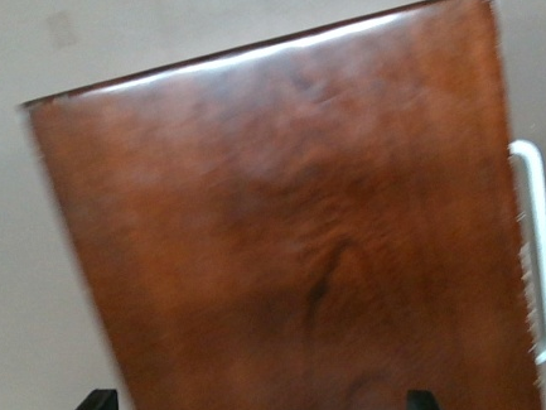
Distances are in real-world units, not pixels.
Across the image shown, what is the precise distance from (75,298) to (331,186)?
0.376 meters

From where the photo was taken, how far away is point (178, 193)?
0.276m

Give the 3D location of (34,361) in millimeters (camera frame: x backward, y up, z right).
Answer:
(-553, -176, -267)

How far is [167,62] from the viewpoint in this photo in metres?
0.467

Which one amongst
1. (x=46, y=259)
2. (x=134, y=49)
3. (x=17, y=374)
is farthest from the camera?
(x=17, y=374)

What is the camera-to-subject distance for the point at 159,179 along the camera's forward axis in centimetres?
27.6

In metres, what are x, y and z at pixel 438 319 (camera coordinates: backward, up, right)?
(-0.283, -0.068, 0.098)

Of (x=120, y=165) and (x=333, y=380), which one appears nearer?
(x=120, y=165)

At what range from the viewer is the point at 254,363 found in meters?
0.299

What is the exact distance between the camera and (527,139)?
459mm

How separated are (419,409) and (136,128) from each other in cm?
20.5

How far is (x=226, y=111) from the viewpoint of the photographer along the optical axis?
0.868ft

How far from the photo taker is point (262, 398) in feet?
0.997

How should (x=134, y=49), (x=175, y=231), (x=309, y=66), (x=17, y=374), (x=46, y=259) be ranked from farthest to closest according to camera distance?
(x=17, y=374) > (x=46, y=259) > (x=134, y=49) > (x=175, y=231) > (x=309, y=66)

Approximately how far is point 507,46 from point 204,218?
0.338 meters

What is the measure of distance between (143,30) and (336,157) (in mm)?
285

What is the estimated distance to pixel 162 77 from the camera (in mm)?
264

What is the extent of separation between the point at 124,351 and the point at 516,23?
1.393 ft

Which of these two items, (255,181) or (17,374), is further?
(17,374)

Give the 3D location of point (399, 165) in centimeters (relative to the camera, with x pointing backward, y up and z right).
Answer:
(-26.3, 2.1, 6.9)

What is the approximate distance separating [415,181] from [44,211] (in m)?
0.398

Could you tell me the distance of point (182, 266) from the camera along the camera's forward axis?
0.940 feet

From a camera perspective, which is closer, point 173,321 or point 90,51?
point 173,321
